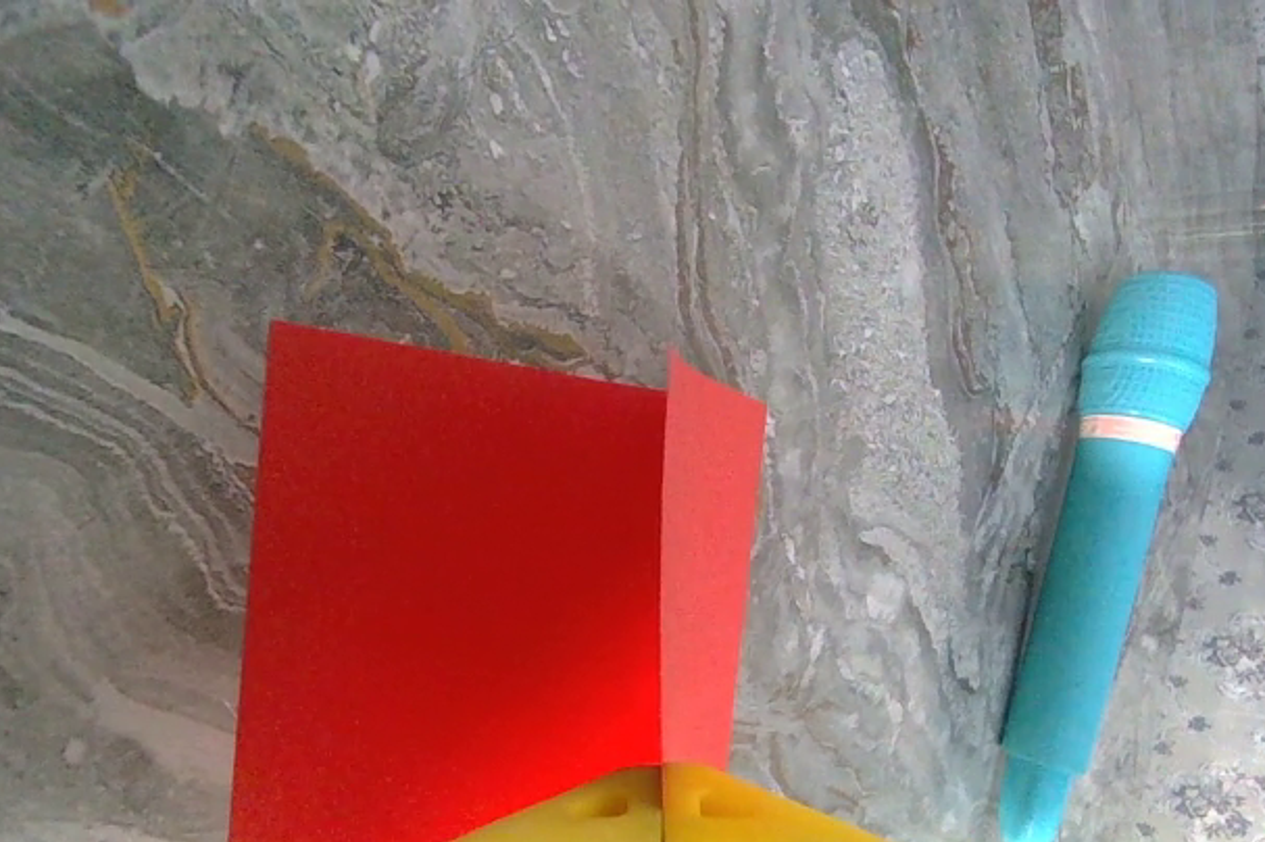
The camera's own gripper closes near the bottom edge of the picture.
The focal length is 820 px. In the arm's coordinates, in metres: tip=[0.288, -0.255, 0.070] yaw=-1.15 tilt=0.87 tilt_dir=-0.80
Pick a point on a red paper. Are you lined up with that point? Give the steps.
Red paper: at (474, 595)
Spot straight below the gripper: (476, 721)
Error right in the image ~ 0.001 m
Error up in the image ~ 0.018 m
Image right, in the arm's axes = (cos(yaw), sin(yaw)) = (cos(-1.15), sin(-1.15)) = (0.408, -0.913)
Image up, in the arm's axes = (-sin(yaw), cos(yaw)) = (0.913, 0.408)
Move = error right * image right + error up * image up = 0.001 * (0.408, -0.913) + 0.018 * (0.913, 0.408) = (0.017, 0.006) m
Target = tip + move = (0.288, -0.255) + (0.017, 0.006) = (0.305, -0.249) m
Distance to move = sqrt(0.017**2 + 0.006**2) = 0.018 m
Lined up (within 0.02 m)? 0.018 < 0.02, so yes
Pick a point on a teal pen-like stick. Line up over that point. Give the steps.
Teal pen-like stick: at (1149, 359)
Spot straight below the gripper: (476, 721)
Error right in the image ~ 0.302 m
Error up in the image ~ 0.049 m
Image right, in the arm's axes = (cos(yaw), sin(yaw)) = (cos(-1.15), sin(-1.15)) = (0.408, -0.913)
Image up, in the arm's axes = (-sin(yaw), cos(yaw)) = (0.913, 0.408)
Move = error right * image right + error up * image up = 0.302 * (0.408, -0.913) + 0.049 * (0.913, 0.408) = (0.168, -0.256) m
Target = tip + move = (0.288, -0.255) + (0.168, -0.256) = (0.456, -0.511) m
Distance to move = sqrt(0.168**2 + (-0.256)**2) = 0.306 m
Lined up already (within 0.02 m)? 0.306 >= 0.02, so no
